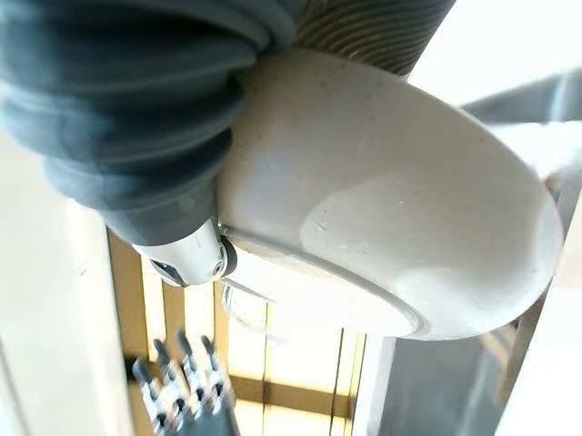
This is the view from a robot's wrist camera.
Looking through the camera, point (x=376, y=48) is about 86 millimeters away.
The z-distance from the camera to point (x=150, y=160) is 67 millimeters.
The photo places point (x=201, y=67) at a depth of 56 millimeters.
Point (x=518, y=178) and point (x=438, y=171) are 24 millimeters apart.
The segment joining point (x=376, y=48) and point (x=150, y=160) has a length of 73 millimeters.
